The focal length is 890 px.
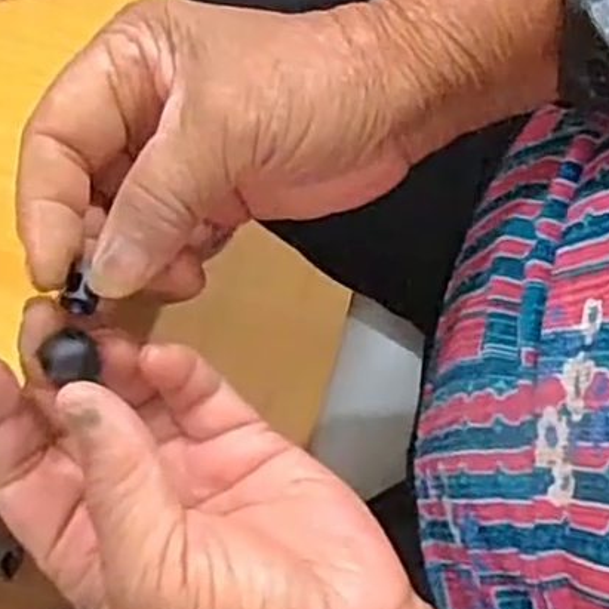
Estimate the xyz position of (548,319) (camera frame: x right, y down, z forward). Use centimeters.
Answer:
(7.6, 0.5, 27.2)

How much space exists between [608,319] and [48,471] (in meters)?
0.17

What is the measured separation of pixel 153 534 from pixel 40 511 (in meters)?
0.05

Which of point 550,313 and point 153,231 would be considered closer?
point 153,231

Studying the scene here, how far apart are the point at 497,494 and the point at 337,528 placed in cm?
5.7

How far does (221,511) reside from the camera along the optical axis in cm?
27.4

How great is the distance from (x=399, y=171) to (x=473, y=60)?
0.04 metres

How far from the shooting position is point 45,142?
25.3 centimetres

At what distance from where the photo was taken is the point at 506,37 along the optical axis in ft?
0.85

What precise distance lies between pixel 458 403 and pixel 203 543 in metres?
0.12

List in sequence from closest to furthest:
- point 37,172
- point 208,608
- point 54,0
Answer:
point 208,608
point 37,172
point 54,0

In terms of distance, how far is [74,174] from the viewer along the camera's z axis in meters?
0.26

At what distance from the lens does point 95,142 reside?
0.26m

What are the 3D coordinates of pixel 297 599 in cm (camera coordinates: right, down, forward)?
(-0.1, 7.7, 23.8)

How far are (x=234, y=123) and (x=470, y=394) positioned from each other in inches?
5.24

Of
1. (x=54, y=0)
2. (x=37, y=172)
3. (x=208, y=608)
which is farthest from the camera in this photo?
(x=54, y=0)

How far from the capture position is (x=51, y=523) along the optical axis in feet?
0.88

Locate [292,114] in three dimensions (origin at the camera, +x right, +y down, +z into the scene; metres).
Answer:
(-0.003, -0.051, 0.238)

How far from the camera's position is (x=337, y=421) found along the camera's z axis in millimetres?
508

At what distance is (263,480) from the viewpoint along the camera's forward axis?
0.28 meters

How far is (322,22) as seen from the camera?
0.25 m

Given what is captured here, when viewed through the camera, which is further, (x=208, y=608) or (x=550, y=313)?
(x=550, y=313)
